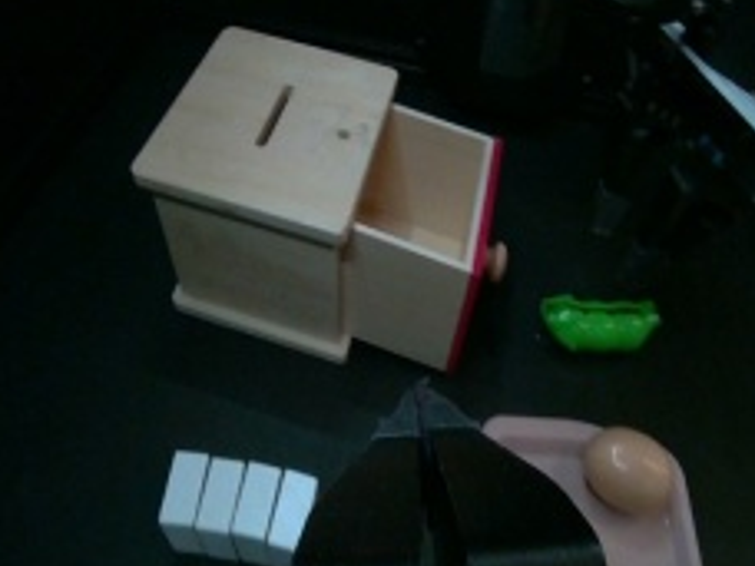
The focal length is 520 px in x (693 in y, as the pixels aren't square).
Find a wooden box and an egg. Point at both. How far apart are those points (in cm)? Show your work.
Wooden box: pixel (306, 210), depth ≈ 32.3 cm
Egg: pixel (627, 471), depth ≈ 32.6 cm
Difference in the image plane ≈ 23.6 cm
Depth difference = 32.6 − 32.3 = 0.3 cm
Straight-line distance = √(difference in the image plane² + depth difference²) = √(23.6² + 0.3²) = 23.6 cm
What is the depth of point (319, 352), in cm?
39.3
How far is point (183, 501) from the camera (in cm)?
29.7
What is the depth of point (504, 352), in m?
0.409
